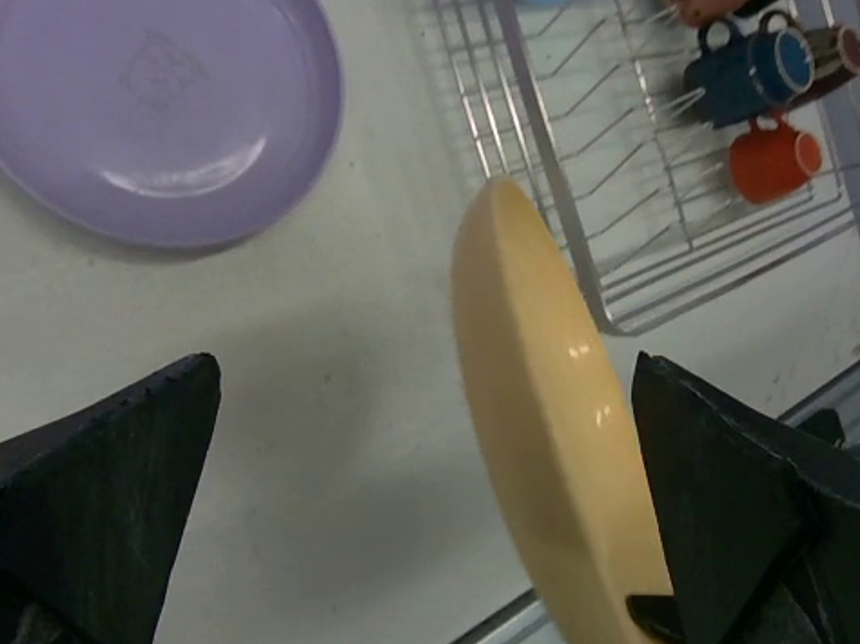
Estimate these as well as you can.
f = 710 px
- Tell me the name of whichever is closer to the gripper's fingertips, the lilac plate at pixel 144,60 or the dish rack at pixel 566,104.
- The lilac plate
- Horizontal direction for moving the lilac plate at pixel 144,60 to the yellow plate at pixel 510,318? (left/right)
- Right
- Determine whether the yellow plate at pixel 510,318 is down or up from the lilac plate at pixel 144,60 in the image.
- Down
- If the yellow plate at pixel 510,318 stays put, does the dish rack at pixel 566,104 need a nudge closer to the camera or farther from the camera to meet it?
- Closer
